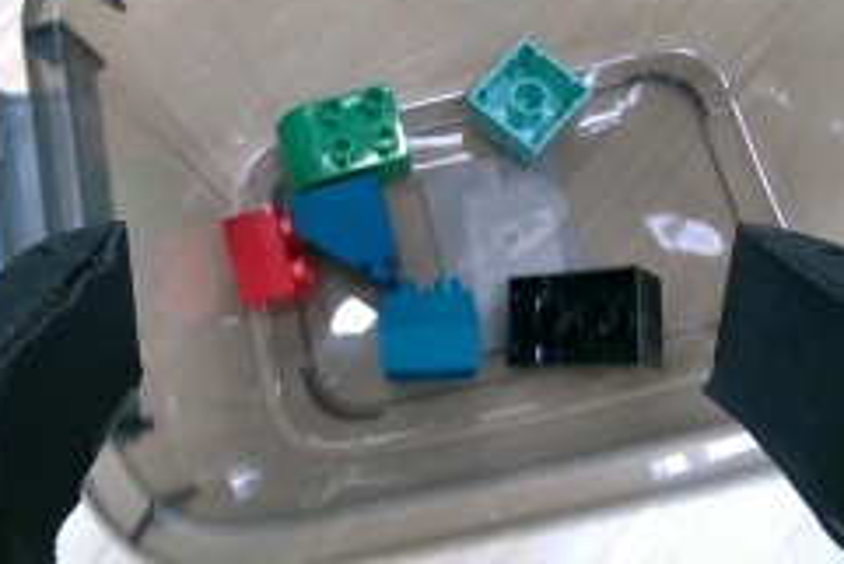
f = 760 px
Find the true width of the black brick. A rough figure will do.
Approximately 31 millimeters
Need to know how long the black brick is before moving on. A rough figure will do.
Approximately 49 millimeters
